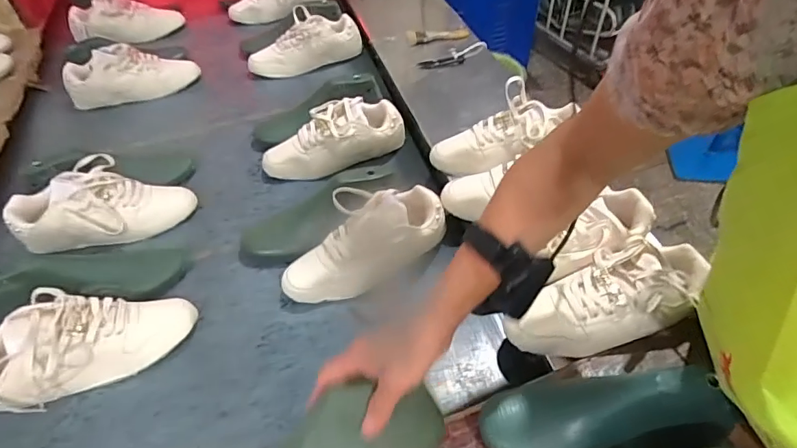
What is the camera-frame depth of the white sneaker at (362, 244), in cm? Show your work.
Opposite edges: (285, 295), (438, 195)
Actual span across the line of sight ≈ 26.6 cm
Span in the image = √((438 − 285)² + (295 − 195)²) = 183 px
Focal length ≈ 470 px
Distance = focal length × actual span ÷ span in the image = 470 × 26.6 ÷ 183 = 68.3 cm
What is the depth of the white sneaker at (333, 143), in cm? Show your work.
Opposite edges: (261, 164), (400, 113)
Actual span across the line of sight ≈ 26.6 cm
Span in the image = √((400 − 261)² + (164 − 113)²) = 148 px
Distance = focal length × actual span ÷ span in the image = 470 × 26.6 ÷ 148 = 84.5 cm
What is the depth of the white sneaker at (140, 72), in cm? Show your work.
Opposite edges: (63, 85), (197, 64)
Actual span across the line of sight ≈ 28.8 cm
Span in the image = √((197 − 63)² + (85 − 64)²) = 136 px
Distance = focal length × actual span ÷ span in the image = 470 × 28.8 ÷ 136 = 99.5 cm
